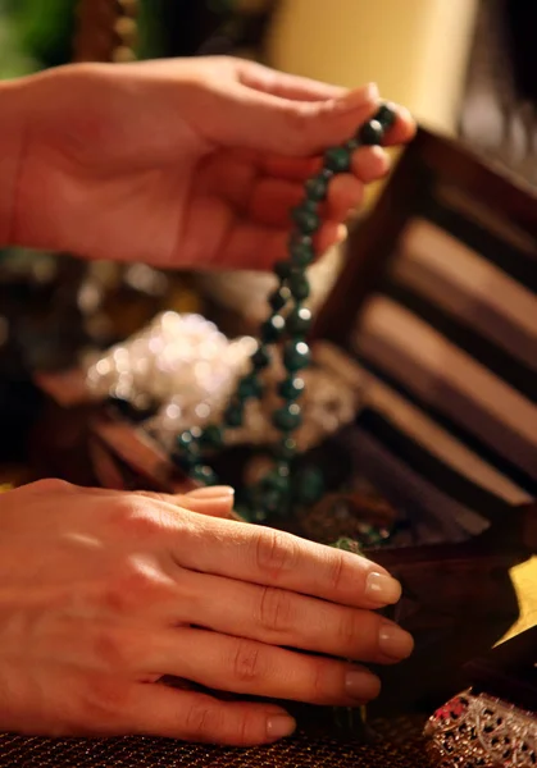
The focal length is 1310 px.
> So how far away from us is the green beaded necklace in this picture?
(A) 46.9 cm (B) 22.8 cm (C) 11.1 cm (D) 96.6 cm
(A) 46.9 cm
